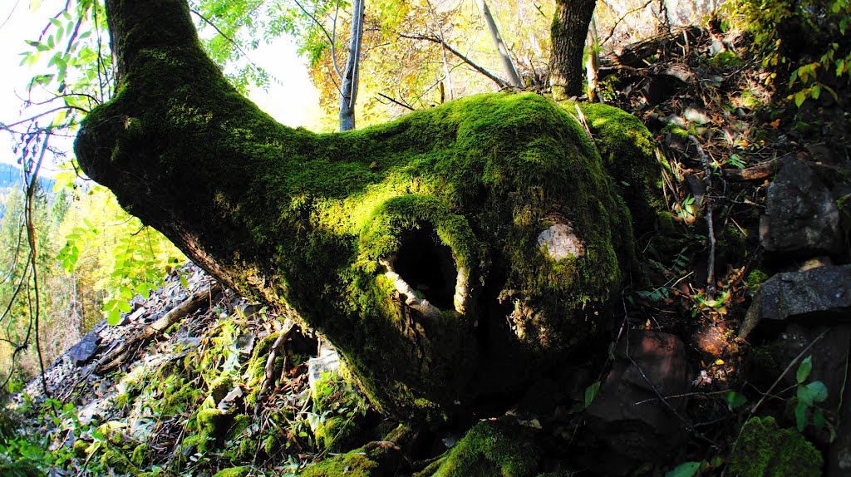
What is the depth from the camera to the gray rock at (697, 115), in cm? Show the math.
Edges: (683, 111), (711, 121)
Real size parallel to the image plane ≈ 25.2 cm
Size in pixels = √((711 - 683)² + (121 - 111)²) = 30 px
Focal length ≈ 430 px
Depth = focal length × real size / size in pixels = 430 × 25.2 / 30 = 361.2 cm
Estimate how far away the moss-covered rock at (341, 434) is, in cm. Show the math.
Edges: (313, 434), (363, 434)
Real size parallel to the image plane ≈ 33.9 cm
Size in pixels = 363 - 313 = 50 px
Depth = focal length × real size / size in pixels = 430 × 33.9 / 50 = 291.5 cm
